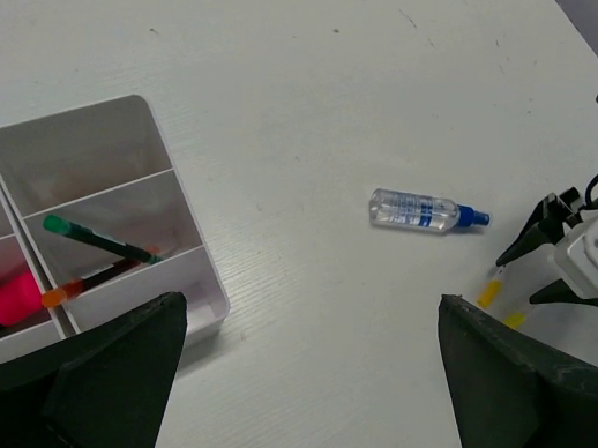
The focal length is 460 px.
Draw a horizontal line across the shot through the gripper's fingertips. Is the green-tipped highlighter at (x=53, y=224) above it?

yes

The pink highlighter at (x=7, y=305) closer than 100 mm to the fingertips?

no

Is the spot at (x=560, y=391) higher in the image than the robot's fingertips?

no

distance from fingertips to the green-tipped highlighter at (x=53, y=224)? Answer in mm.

189

